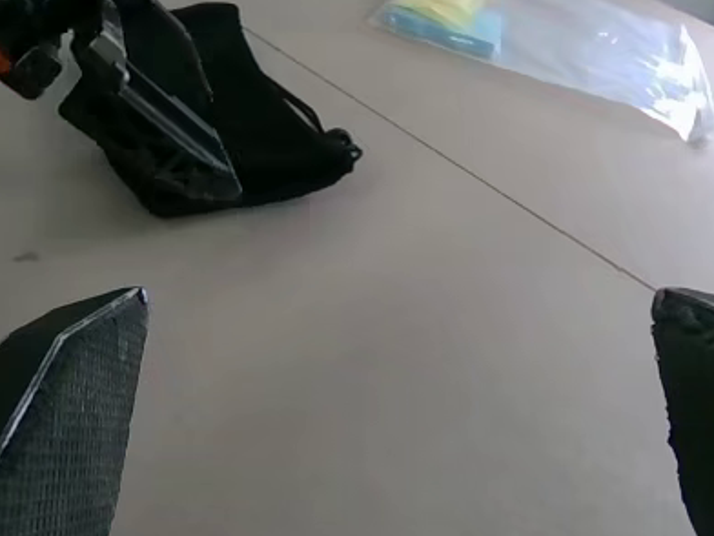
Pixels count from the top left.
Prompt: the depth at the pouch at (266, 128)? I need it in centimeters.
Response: 34.1 centimeters

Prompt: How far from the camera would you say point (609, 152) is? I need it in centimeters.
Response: 43.7 centimeters

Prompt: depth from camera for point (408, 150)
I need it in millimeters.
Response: 390 millimeters

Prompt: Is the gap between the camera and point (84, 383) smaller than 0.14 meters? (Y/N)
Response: Y

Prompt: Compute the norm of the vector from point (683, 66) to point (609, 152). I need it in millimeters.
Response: 164 millimeters

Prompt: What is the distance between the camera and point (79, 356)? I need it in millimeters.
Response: 79 millimeters

